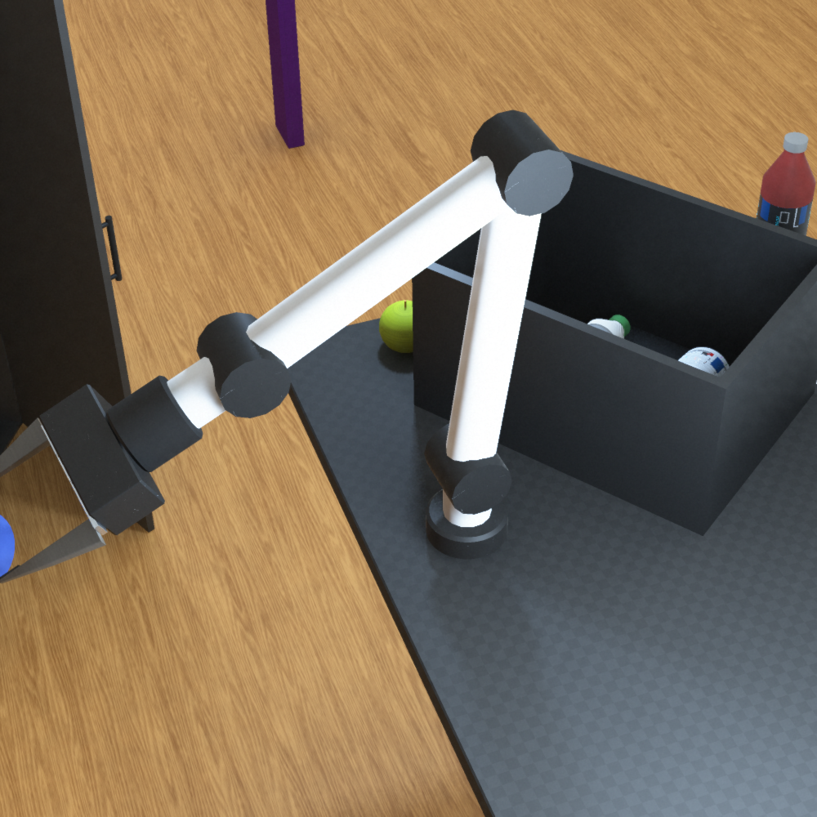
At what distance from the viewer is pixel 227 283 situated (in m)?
3.441

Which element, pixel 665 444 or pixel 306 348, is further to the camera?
pixel 665 444

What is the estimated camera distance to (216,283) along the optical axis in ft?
11.290

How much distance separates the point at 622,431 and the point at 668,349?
11.75 inches

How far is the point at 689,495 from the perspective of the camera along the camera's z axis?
1.758 m

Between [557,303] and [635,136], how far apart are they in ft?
6.142

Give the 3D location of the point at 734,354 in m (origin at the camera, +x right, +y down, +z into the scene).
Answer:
(0.412, -0.069, 1.988)

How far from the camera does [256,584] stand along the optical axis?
109.27 inches

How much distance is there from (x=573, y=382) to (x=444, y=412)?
8.62 inches

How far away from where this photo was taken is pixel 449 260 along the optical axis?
6.106ft

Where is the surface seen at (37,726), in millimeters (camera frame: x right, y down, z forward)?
(-602, 516, 2551)

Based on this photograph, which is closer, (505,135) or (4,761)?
(505,135)

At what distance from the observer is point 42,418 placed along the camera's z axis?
152.1 cm

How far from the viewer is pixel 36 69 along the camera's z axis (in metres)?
2.315

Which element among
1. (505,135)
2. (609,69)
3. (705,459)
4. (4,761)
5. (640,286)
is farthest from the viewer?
(609,69)

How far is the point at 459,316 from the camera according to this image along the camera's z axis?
1.817 m

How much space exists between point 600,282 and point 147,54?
97.70 inches

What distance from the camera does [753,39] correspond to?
4.221 metres

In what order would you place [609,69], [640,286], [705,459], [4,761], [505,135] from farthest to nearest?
1. [609,69]
2. [4,761]
3. [640,286]
4. [705,459]
5. [505,135]

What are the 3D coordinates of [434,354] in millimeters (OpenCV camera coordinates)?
(31, -65, 1881)

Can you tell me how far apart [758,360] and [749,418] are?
86mm

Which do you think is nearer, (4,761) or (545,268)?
(545,268)

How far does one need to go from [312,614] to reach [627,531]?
3.421 ft
